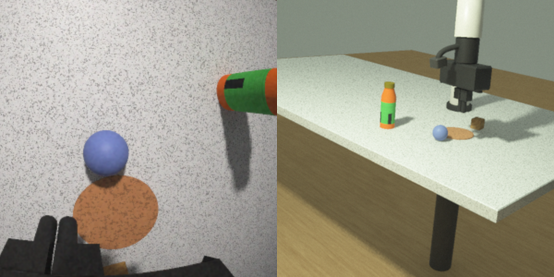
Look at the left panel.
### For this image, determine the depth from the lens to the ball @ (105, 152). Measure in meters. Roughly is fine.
Close to 0.17 meters.

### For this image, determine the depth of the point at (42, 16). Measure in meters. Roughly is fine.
Close to 0.17 meters.

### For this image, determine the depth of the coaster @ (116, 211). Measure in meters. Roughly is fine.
Close to 0.22 meters.

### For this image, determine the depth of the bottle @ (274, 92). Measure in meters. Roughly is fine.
Close to 0.15 meters.

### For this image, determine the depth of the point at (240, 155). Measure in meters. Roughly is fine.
Close to 0.26 meters.

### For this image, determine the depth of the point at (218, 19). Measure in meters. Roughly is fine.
Close to 0.22 meters.

